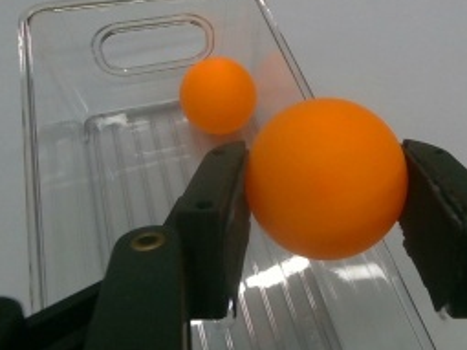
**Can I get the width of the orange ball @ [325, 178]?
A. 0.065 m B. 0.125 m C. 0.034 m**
C

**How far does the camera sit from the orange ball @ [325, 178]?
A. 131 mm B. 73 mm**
B

